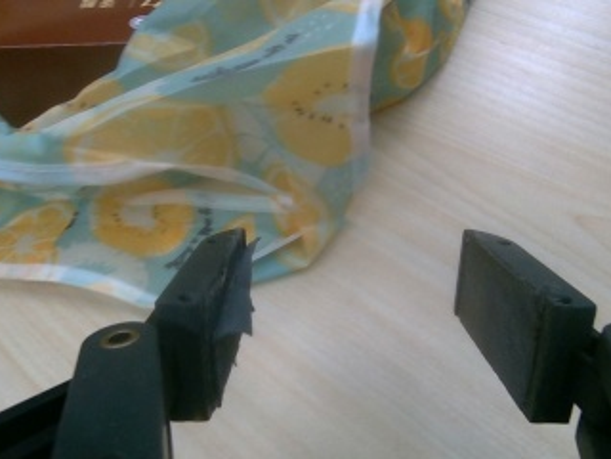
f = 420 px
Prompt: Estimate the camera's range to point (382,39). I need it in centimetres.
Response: around 18.2 cm

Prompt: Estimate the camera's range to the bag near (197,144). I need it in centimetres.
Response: around 15.3 cm

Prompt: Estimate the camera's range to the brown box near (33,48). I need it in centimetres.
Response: around 17.9 cm

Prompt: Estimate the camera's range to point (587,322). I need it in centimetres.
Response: around 6.6 cm

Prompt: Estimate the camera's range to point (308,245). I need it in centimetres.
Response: around 16.8 cm

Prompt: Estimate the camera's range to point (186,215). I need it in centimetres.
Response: around 18.5 cm

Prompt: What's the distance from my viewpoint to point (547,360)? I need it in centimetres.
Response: around 6.8 cm

